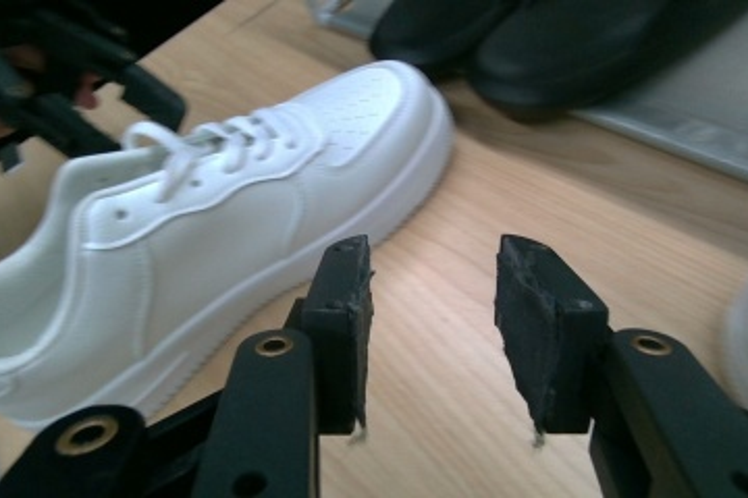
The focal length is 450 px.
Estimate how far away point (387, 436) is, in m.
0.20
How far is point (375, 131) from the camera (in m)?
0.23
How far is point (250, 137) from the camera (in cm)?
21.6
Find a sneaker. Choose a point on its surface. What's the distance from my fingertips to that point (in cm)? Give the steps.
Where the fingertips would meet: at (433, 274), depth ≈ 11.2 cm
Sneaker: at (161, 250), depth ≈ 18.4 cm
Ahead = object depth − fingertip depth = 18.4 − 11.2 = 7.2 cm
Right of the fingertips ≈ -10.6 cm
Down from the fingertips ≈ -0.6 cm
Straight-line distance = √(ahead² + right² + down²) = √(7.2² + (-10.6)² + (-0.6)²) = 12.8 cm
